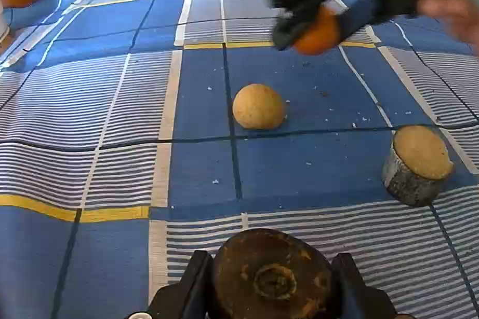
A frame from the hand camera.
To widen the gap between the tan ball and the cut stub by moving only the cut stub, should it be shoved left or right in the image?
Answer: right
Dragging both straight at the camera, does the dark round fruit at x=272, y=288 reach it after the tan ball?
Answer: no
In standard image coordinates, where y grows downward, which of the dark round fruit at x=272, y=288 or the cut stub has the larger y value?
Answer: the dark round fruit
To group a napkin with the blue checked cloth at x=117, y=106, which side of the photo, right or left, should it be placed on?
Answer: left
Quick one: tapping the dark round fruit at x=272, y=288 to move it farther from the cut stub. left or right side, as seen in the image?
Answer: right
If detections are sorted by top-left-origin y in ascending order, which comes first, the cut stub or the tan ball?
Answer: the tan ball
